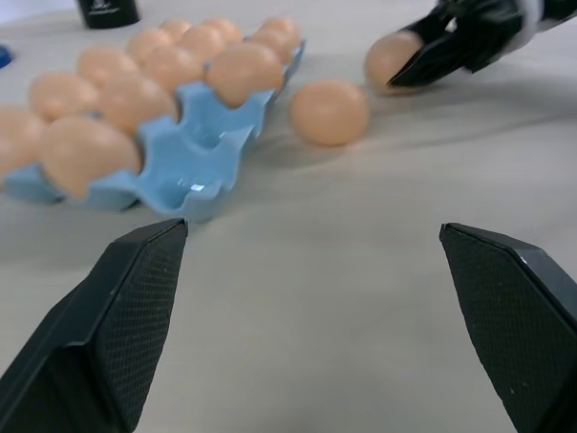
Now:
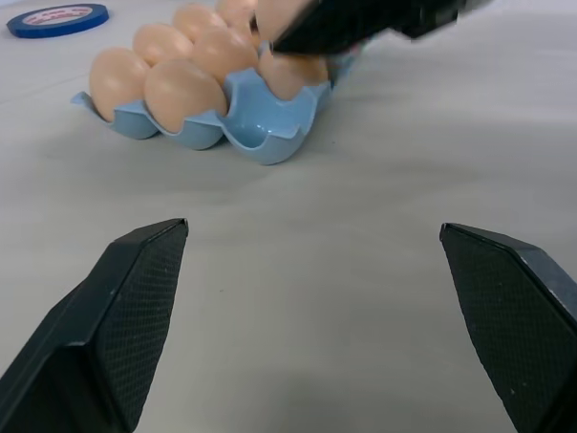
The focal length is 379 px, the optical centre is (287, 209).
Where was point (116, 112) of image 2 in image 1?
[7, 180]
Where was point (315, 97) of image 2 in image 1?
[239, 144]
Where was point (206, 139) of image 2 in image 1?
[118, 203]
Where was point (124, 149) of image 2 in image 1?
[26, 219]
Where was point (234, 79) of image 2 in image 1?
[147, 131]
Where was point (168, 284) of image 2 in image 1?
on the gripper
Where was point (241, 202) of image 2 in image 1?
hidden
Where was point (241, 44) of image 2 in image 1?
[153, 90]
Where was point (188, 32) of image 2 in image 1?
[95, 79]
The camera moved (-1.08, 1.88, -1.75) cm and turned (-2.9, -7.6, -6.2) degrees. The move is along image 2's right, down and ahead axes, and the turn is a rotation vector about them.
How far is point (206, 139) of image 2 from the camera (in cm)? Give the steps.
In image 1: (118, 203)
Lens distortion: small
With the camera's turn undone = (118, 203) rotated by (2.9, 7.6, 6.2) degrees = (177, 170)
Parallax in y = 170 − 139 = 31 px
Pixels from centre = 170 − 209 = -39 px
Depth = (focal length × move down − pixels from centre × move ahead) / parallax = (379 × 1.88 − (-39) × (-1.75)) / 31 = (712.52 − 68.25) / 31 = 644.27 / 31 = 20.8 cm
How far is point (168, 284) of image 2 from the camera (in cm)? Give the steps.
In image 1: it moves with the camera, so can't triangulate
Depth by eye ≈ 8.8 cm
